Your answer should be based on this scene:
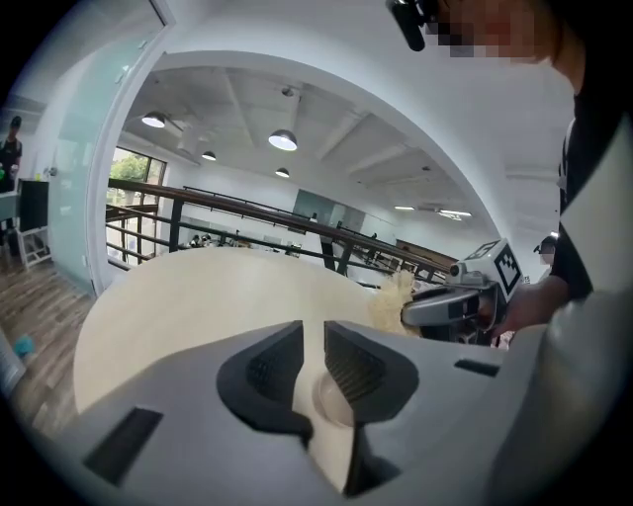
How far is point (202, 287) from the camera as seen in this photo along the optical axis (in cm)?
37.4

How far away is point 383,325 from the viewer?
0.519 feet

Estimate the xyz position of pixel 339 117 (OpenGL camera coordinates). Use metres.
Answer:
(0.605, 3.231, -2.891)

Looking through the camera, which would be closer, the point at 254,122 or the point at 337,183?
the point at 254,122

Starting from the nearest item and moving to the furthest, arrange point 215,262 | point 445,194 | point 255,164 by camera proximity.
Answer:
point 215,262 → point 445,194 → point 255,164

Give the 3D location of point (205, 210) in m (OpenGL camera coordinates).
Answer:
(-4.803, 1.696, -5.573)

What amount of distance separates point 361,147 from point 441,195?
350.9 centimetres

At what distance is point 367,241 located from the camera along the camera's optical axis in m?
1.22

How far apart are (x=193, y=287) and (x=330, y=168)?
6.67 m

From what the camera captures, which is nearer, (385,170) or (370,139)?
(370,139)

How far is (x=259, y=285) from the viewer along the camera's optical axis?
0.50 meters

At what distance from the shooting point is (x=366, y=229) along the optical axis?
6.73m

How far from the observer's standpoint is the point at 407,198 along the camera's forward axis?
19.827 ft

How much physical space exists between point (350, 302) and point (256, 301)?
1.192 ft

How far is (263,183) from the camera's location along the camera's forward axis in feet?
18.48

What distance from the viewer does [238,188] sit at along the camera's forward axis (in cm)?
545.4

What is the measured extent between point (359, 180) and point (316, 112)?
3.81 m
